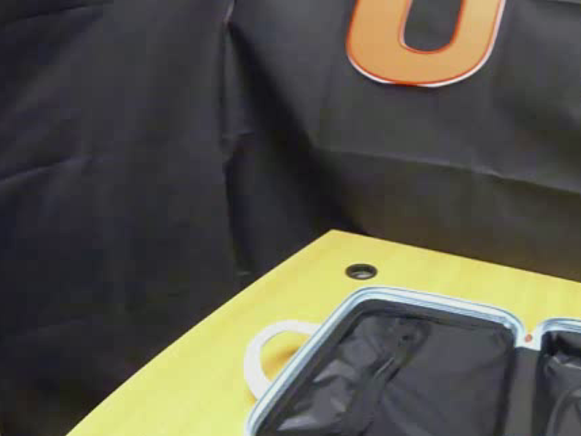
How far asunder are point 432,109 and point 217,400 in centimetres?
57.3

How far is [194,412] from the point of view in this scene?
41.2 centimetres

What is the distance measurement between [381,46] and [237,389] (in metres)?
0.631

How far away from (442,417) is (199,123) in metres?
0.739

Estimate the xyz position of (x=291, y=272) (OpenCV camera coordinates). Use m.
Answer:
(0.002, 0.098, 0.698)

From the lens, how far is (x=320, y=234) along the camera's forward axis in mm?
878

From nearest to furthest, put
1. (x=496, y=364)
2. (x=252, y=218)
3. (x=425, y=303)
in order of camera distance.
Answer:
(x=496, y=364)
(x=425, y=303)
(x=252, y=218)

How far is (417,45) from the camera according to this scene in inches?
26.25

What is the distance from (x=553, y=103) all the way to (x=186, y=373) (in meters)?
0.656

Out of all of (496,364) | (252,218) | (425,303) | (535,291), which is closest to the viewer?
(496,364)

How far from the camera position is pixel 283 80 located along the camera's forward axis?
0.809m

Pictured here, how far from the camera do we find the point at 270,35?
0.801 metres

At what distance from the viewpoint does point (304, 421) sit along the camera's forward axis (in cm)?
33.4

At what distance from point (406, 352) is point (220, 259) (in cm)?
56.7

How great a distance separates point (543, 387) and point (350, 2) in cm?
77.7

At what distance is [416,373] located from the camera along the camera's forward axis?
1.259 feet

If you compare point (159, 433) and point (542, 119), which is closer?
point (159, 433)

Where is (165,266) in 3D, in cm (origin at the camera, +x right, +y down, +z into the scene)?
(-26.8, 9.4, 87.7)

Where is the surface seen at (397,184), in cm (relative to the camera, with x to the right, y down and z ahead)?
(18.4, -6.6, 74.1)

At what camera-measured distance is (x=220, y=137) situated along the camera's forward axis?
86.8 cm

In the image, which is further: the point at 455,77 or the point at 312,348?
the point at 455,77

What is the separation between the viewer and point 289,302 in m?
0.611

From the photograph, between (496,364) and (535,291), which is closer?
(496,364)
